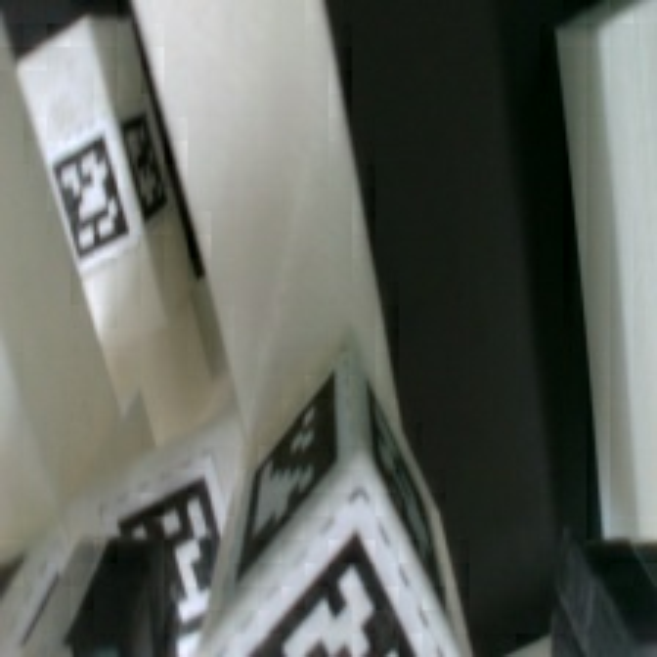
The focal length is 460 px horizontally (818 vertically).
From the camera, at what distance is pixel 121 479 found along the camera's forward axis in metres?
0.095

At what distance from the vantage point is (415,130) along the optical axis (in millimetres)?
180

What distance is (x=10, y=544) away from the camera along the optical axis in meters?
0.095

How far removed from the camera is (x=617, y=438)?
183 mm

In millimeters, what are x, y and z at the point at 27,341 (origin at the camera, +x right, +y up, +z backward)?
(-60, -2, -91)

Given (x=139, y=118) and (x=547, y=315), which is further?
(x=547, y=315)

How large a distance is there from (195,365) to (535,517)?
15.3 centimetres

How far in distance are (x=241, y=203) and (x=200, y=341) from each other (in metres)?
0.106

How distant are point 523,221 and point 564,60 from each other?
3.6 centimetres

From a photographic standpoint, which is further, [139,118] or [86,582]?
[139,118]

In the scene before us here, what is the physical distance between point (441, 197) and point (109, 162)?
12.0 cm

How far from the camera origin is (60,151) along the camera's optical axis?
143 mm

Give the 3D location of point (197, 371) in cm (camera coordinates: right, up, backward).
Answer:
(-5.2, -1.0, -17.8)

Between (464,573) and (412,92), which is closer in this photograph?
(412,92)

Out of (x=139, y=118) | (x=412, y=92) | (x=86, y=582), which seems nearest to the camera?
(x=86, y=582)

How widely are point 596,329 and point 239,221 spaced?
0.159 m

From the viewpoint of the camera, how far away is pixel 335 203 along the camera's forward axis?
8.3cm

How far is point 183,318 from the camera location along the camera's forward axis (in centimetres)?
17.0

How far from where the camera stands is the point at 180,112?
8.1 cm

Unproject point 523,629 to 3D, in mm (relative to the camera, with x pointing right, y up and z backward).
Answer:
(90, -81, -220)

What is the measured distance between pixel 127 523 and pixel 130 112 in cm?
8.9

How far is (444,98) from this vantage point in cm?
17.8

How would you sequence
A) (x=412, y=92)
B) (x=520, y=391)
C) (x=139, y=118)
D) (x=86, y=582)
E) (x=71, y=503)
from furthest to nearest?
(x=520, y=391), (x=412, y=92), (x=139, y=118), (x=71, y=503), (x=86, y=582)
